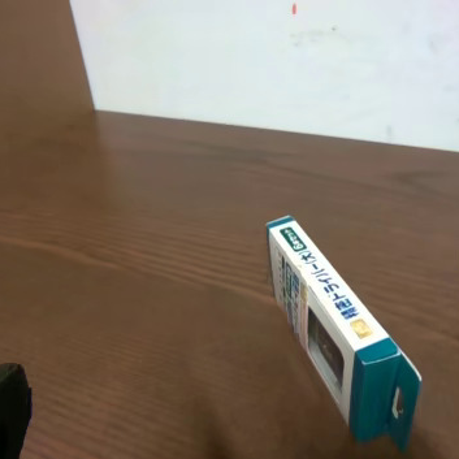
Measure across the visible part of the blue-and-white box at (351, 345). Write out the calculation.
True size ≈ 15.9 cm
Opposite edges: (278, 218), (407, 441)
Size in the image = √((407 − 278)² + (441 − 218)²) = 258 px
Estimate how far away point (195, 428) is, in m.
0.26
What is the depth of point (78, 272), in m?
0.38
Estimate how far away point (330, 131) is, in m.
0.62
